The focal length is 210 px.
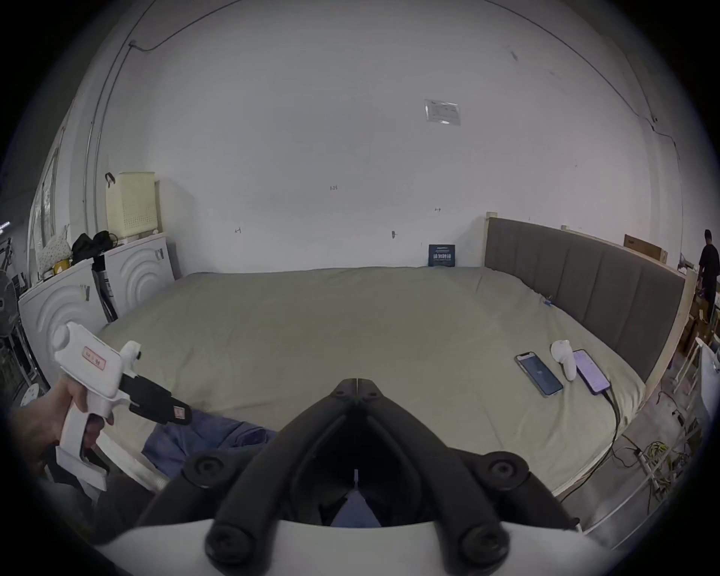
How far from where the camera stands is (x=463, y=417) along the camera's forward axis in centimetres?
31.0

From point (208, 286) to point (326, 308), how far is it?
755 mm

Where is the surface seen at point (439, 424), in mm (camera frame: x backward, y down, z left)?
(-305, 236, -137)

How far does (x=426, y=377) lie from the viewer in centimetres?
41.3

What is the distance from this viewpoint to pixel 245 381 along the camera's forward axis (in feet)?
1.287

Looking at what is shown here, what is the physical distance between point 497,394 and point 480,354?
129mm

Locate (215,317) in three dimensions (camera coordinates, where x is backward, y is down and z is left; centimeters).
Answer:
(-65.1, 10.4, 52.0)

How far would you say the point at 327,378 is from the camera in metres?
0.418

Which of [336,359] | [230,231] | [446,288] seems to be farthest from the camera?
[230,231]

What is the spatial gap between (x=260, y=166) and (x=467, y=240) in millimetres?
1366

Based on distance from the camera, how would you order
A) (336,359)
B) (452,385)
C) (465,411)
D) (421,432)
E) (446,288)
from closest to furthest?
(421,432), (465,411), (452,385), (336,359), (446,288)

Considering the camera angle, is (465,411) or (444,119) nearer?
(465,411)

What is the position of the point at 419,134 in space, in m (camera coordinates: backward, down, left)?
(-1.002, -0.897, -0.347)

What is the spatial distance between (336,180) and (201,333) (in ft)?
3.308

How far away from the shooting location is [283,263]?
1270 millimetres

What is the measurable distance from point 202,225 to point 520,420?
5.849 ft

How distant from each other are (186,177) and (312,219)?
1.026 metres

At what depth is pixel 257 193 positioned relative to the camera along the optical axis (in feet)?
3.659

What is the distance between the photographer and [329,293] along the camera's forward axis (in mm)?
852

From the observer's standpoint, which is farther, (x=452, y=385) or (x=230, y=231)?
(x=230, y=231)

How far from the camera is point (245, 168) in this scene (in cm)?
105.3

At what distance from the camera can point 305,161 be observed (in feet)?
3.478
